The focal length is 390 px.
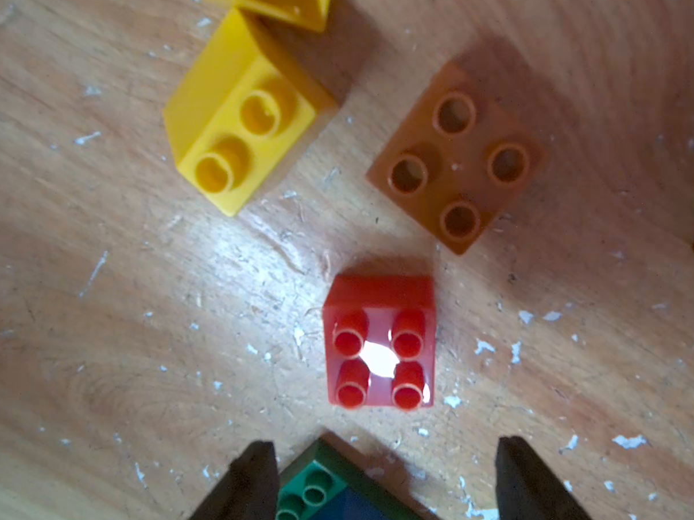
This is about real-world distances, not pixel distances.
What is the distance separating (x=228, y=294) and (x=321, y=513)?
0.08 m

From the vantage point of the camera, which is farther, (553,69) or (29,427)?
(29,427)

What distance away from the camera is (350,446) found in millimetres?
152

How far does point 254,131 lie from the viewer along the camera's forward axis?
83 millimetres

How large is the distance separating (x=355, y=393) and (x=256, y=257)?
0.167ft

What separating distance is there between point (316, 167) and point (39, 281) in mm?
106

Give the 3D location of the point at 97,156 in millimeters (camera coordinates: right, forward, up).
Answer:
(-76, 126, 30)

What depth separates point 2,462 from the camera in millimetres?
183

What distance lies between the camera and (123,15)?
0.11m

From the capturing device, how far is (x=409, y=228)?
0.12m

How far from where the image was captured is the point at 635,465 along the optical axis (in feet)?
0.44

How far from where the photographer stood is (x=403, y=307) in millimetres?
106

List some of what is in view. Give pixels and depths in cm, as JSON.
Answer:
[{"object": "red brick", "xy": [379, 342], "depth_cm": 11.0}]

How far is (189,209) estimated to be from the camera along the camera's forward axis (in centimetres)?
12.7

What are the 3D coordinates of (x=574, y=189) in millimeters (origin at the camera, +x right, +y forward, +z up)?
(66, 105, 19)

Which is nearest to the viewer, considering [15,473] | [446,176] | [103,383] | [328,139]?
[446,176]

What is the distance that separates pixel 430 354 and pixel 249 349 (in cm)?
6.6

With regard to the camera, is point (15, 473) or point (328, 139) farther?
point (15, 473)
